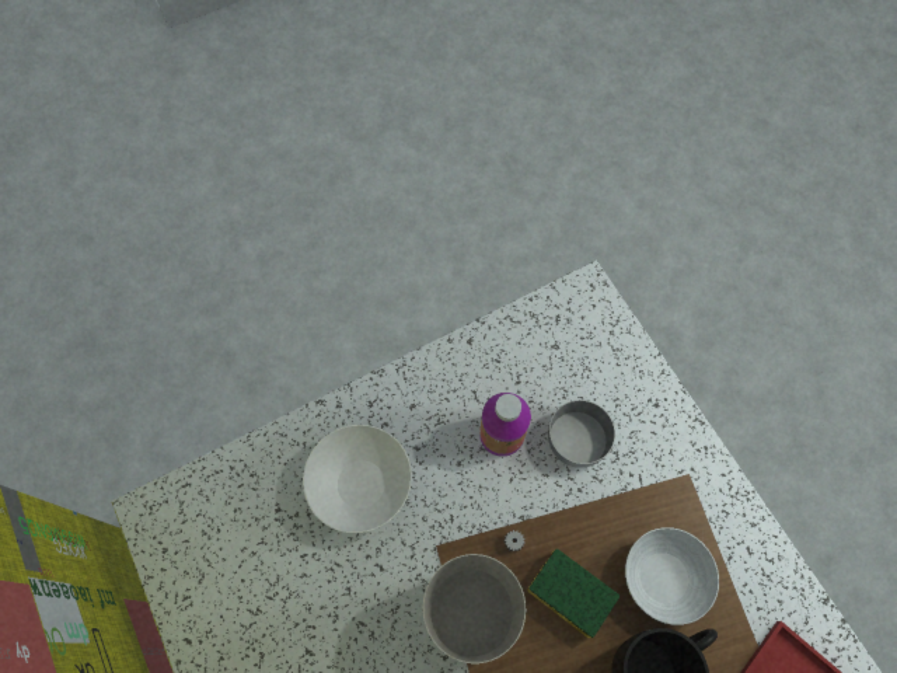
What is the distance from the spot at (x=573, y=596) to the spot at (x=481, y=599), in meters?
0.112 meters
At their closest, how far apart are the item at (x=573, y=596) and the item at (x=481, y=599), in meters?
0.020 meters
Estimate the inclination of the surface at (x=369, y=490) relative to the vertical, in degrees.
90 deg
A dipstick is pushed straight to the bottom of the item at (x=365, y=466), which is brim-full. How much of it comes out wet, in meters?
0.042 meters
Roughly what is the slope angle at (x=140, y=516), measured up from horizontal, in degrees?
0 deg
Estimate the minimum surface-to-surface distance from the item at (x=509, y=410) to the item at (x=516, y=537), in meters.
0.098 meters
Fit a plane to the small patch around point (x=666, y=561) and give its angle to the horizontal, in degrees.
1 deg
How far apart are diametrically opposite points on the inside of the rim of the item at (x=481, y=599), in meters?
0.108 meters
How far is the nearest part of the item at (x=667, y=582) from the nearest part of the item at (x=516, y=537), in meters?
0.123 meters
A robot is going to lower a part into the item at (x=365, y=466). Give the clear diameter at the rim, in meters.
0.132 meters
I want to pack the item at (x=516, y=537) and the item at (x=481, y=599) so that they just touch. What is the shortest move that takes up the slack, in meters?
0.035 meters
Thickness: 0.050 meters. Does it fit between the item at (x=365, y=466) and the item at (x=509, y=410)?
yes
